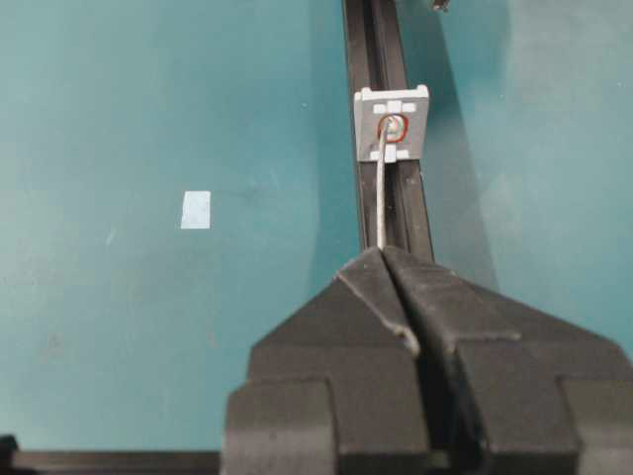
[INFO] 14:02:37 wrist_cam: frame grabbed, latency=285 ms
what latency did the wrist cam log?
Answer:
285 ms
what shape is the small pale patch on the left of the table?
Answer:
roughly rectangular
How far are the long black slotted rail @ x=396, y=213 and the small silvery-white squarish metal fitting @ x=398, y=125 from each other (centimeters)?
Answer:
Approx. 2.7cm.
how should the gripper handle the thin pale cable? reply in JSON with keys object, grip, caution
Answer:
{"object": "thin pale cable", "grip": "hold it lightly between the fingertips", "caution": "avoid sharp bends and don't yank it"}
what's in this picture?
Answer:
A dark two-fingered gripper over a blue-green surface, with a thin pale cable running between its fingers to a light-coloured plate on a black slotted rail.
